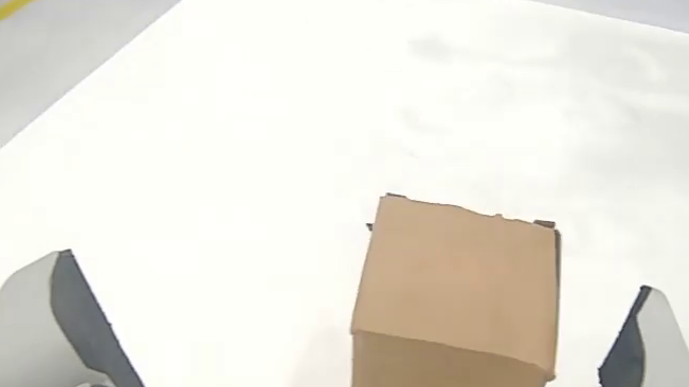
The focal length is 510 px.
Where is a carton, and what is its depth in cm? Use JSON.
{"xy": [455, 329], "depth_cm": 18.5}
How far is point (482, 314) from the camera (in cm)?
19.0
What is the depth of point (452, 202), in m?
0.36
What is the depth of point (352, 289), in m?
0.30
